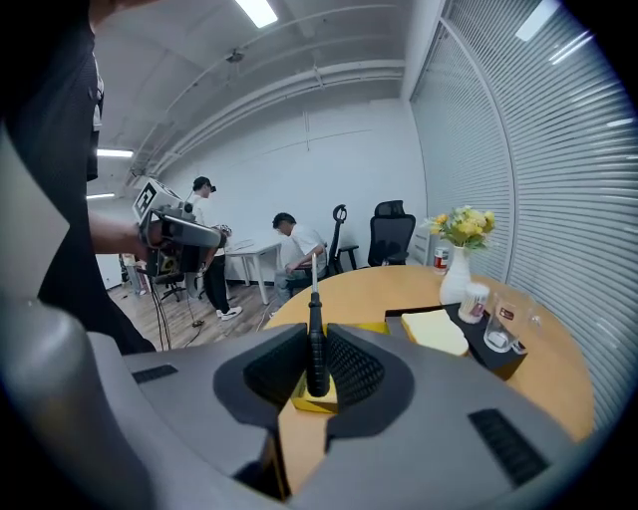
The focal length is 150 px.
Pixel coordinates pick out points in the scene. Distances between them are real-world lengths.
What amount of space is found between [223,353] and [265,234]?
2.412 m

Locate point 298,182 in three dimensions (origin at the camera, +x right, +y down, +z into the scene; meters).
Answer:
(-0.318, -0.960, 2.016)

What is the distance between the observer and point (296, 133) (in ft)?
6.167

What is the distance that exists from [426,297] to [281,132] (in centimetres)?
264.8

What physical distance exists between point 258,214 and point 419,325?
8.017ft

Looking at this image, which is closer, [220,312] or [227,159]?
[220,312]

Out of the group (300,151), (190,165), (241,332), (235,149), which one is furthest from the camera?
(190,165)

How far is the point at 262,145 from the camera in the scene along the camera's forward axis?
6.683 feet

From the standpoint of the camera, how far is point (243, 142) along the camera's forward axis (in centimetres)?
210.7

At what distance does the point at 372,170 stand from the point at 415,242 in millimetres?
1078

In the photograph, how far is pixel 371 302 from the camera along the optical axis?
51.5 cm

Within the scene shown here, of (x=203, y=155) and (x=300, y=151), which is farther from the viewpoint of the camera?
(x=203, y=155)

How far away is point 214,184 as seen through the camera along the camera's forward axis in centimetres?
240.9

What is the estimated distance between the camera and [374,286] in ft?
2.063

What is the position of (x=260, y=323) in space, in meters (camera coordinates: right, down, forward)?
(-0.675, 0.821, 1.519)

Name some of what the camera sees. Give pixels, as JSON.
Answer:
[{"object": "thin metal shaft", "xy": [314, 273]}]

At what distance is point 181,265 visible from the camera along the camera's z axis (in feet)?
0.724

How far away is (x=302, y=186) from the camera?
2012 mm
